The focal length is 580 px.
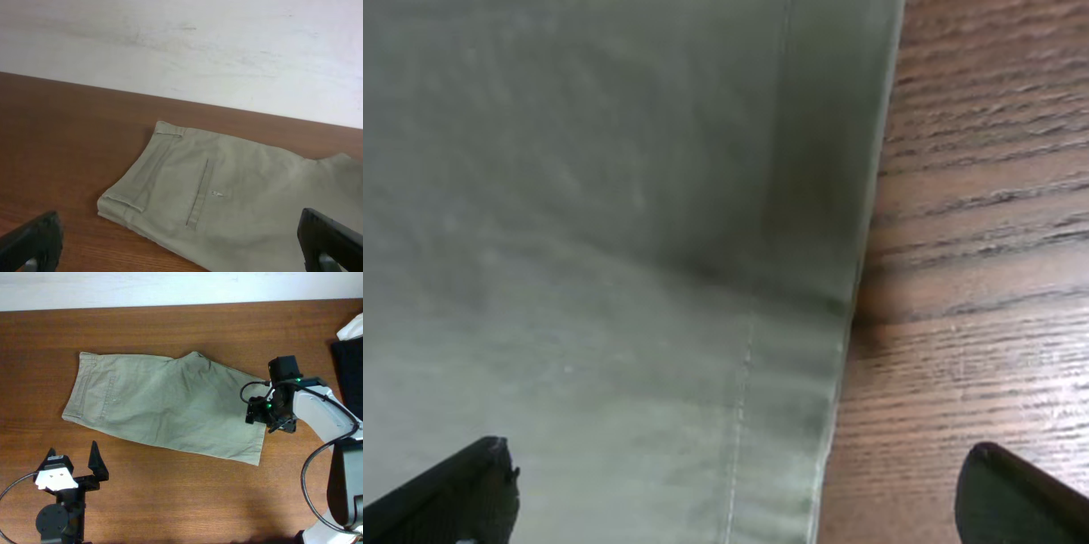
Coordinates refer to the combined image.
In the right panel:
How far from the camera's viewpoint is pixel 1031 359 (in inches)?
4.45

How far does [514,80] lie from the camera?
0.110 m

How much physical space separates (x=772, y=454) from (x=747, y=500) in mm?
15

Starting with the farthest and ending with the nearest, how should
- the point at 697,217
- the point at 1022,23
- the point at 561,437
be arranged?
the point at 561,437 > the point at 697,217 > the point at 1022,23

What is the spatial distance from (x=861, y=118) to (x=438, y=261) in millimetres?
94

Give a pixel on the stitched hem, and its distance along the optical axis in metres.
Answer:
(759,297), 0.118 metres

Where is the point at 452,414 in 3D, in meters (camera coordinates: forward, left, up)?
(0.141, 0.066, -0.034)

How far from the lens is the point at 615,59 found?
4.17 inches

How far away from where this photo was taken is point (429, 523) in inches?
2.76

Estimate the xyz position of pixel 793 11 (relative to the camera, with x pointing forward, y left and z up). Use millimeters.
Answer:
(98, -12, 45)

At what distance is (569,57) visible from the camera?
10.7 cm

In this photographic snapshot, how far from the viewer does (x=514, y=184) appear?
118 mm

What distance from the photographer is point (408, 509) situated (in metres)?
0.068

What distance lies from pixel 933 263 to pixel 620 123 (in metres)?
0.065

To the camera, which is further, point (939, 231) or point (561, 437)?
point (561, 437)

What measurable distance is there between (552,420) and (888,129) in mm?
98

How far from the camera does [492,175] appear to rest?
118mm

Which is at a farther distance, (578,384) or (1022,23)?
(578,384)
